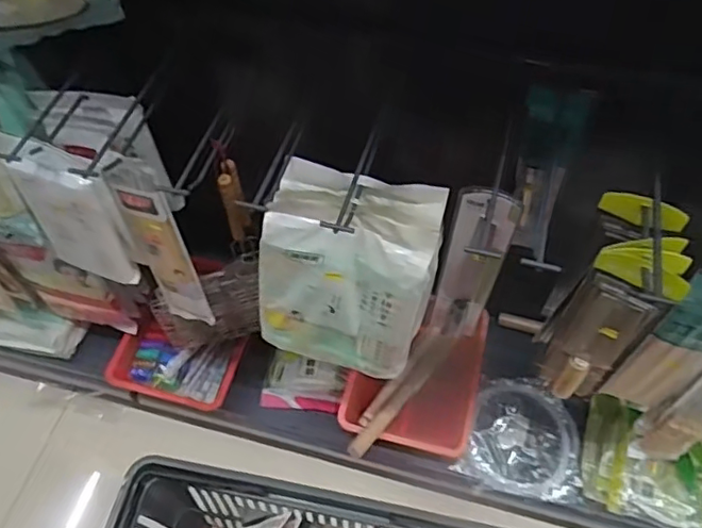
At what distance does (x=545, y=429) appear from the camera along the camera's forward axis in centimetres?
123.8

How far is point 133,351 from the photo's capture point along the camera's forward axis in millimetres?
1264

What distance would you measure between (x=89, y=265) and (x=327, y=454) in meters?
0.62

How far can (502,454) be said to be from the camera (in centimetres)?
120.7

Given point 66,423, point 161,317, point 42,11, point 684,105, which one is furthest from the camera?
point 66,423

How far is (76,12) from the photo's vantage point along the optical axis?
2.419ft

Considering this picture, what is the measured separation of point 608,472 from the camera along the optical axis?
115.3 cm

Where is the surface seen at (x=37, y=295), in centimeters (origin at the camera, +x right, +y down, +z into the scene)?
(-62.5, 6.3, 121.2)

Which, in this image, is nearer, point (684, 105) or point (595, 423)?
point (684, 105)

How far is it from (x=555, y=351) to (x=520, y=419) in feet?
1.52

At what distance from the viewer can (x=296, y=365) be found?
4.284 ft

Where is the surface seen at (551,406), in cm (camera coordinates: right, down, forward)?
(41.4, 29.3, 125.4)

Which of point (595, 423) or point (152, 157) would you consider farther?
point (595, 423)

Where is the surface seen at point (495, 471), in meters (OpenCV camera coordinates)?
(0.281, 0.403, 1.185)

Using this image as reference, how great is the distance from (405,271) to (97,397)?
3.178 ft

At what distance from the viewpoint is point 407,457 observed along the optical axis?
1.21 m

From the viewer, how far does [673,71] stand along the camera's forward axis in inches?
36.81

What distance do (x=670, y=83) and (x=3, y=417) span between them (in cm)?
182.1

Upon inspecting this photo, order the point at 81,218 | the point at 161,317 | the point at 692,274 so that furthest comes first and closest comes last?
the point at 161,317 > the point at 81,218 > the point at 692,274

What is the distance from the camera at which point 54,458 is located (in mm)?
1383

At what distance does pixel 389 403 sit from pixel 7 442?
123.2 cm

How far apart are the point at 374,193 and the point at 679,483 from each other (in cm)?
86.4

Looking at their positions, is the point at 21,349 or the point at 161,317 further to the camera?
the point at 21,349
